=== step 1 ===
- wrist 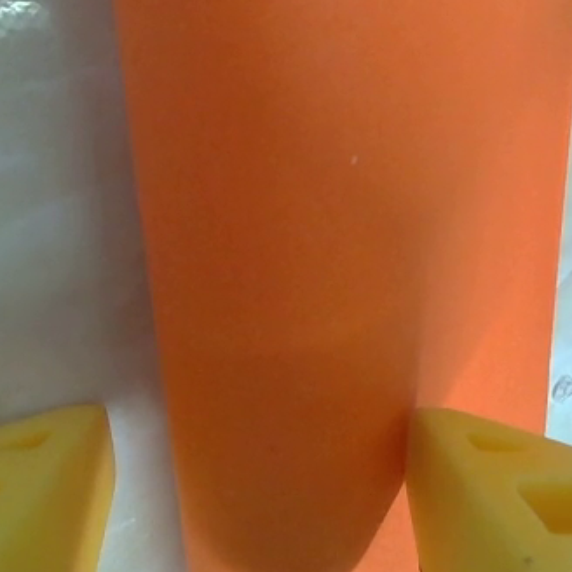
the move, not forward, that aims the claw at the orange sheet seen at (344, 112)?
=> right: 1.1 cm, up: 4.0 cm
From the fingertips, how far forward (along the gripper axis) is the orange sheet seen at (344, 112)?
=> roughly 1.9 cm
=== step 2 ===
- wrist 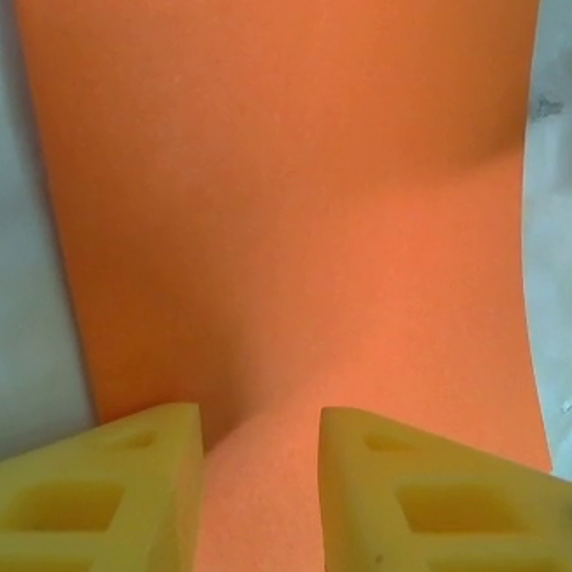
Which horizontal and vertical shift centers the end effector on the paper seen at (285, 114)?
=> right: 0.4 cm, up: 3.8 cm
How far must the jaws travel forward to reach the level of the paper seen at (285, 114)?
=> roughly 2.5 cm
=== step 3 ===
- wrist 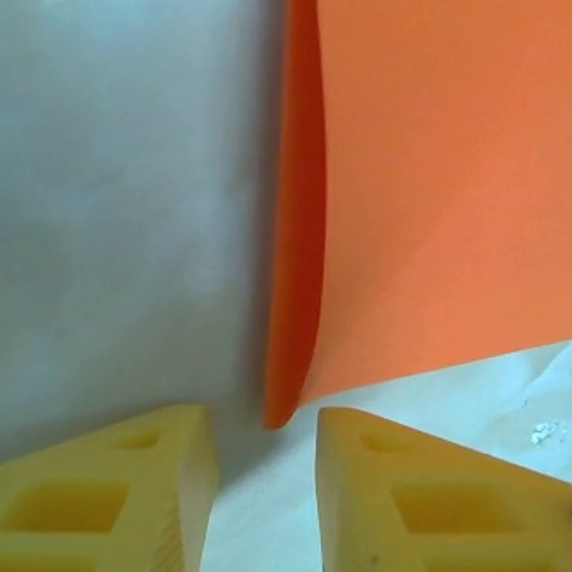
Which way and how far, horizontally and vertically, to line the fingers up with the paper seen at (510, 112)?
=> right: 3.9 cm, up: 3.5 cm
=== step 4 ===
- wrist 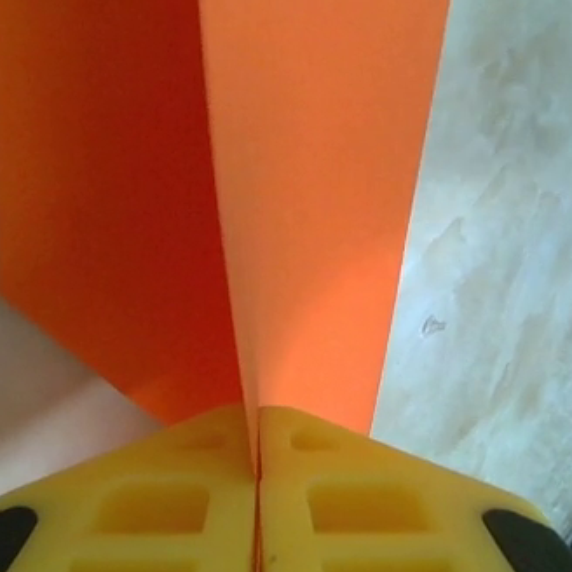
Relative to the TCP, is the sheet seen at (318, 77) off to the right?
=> yep
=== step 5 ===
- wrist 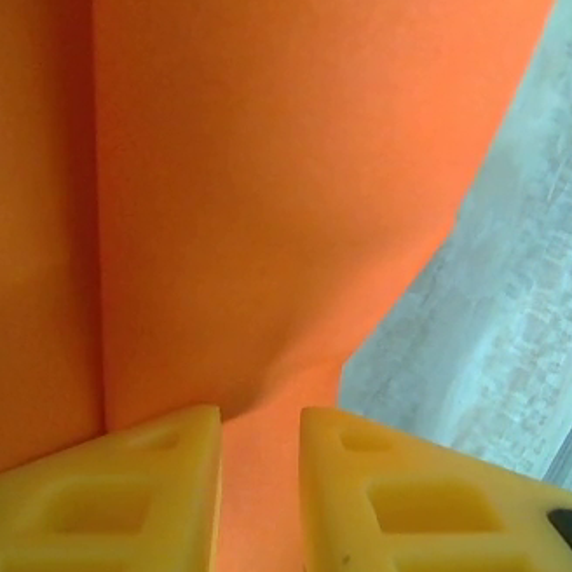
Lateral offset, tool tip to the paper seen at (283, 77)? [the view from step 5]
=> right: 0.3 cm
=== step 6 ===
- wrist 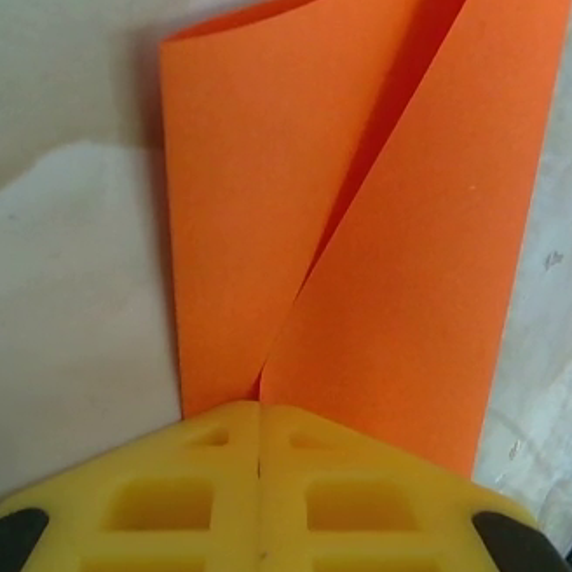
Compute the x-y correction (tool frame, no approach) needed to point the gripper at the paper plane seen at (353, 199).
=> right: 1.3 cm, up: 2.9 cm
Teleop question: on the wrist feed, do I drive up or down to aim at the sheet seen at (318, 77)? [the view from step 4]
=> up
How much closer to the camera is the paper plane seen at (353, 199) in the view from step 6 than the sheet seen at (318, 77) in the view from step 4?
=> 2.8 cm
